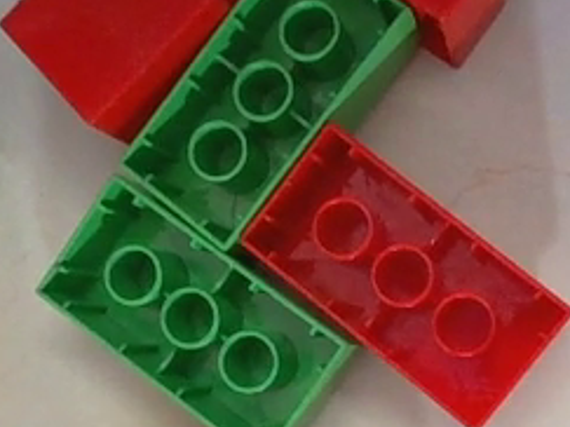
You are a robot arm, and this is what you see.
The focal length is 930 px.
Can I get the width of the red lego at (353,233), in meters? 0.031 m
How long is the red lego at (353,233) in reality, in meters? 0.062 m
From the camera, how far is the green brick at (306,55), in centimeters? 19.2 cm
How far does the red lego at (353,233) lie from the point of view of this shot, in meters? 0.193 m
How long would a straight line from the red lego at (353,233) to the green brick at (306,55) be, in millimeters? 38 mm
